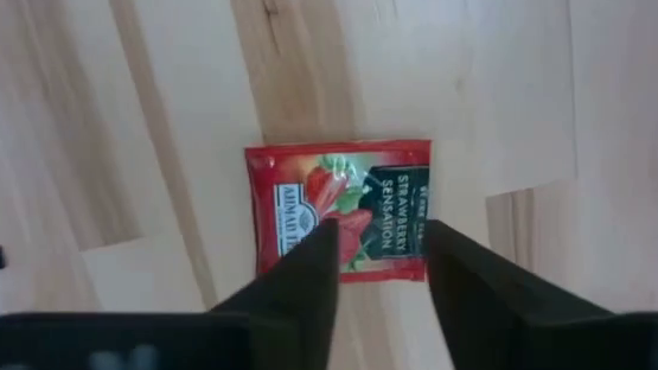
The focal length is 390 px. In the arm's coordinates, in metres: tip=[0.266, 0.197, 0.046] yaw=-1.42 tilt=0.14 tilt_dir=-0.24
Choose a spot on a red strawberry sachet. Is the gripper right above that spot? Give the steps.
Red strawberry sachet: pixel (356, 183)
Where the gripper would land: (364, 182)
Offset right in the picture ≈ -0.003 m
Offset up in the picture ≈ -0.001 m
Picture right, in the arm's axes = (cos(yaw), sin(yaw)) = (cos(-1.42), sin(-1.42)) = (0.150, -0.989)
Picture up, in the arm's axes = (-sin(yaw), cos(yaw)) = (0.989, 0.150)
Move = offset right * picture right + offset up * picture up = -0.003 * (0.150, -0.989) + (-0.001) * (0.989, 0.150) = (-0.001, 0.003) m
New position = tip + move = (0.266, 0.197) + (-0.001, 0.003) = (0.265, 0.200) m
Distance to move = sqrt((-0.001)^2 + 0.003^2) = 0.003 m
Lined up (within 0.02 m)? 0.003 < 0.02, so yes
